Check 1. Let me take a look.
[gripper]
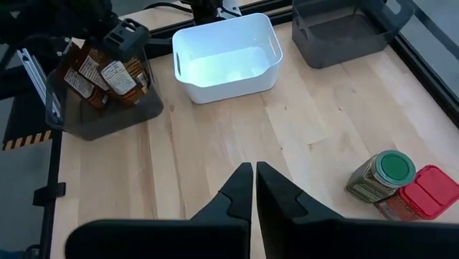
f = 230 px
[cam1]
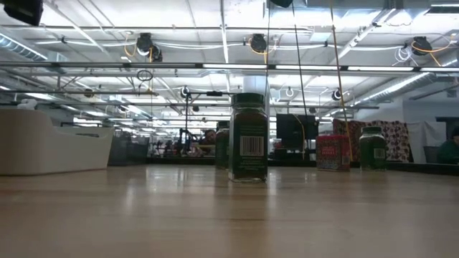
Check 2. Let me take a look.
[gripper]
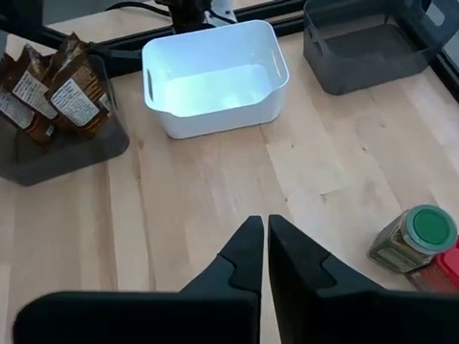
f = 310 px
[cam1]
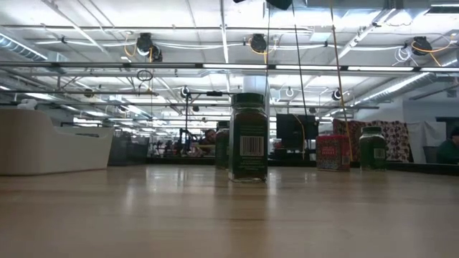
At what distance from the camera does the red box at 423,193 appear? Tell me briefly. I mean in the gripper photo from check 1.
Maybe 28.4 cm.
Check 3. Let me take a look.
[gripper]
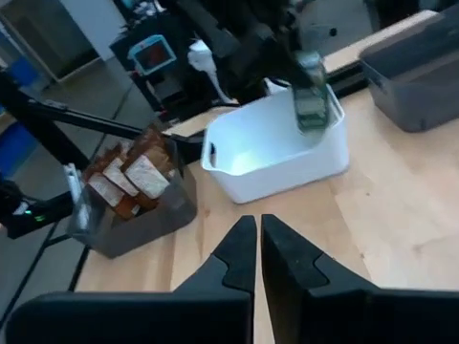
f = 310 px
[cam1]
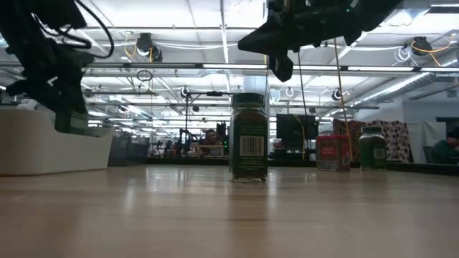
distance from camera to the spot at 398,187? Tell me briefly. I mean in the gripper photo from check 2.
Estimated at 40.9 cm.
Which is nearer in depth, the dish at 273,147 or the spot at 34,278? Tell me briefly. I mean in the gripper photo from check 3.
The dish at 273,147 is the nearer one.
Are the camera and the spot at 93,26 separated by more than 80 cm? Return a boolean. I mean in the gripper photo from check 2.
false
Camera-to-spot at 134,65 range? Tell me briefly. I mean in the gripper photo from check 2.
About 53.6 cm from the camera.
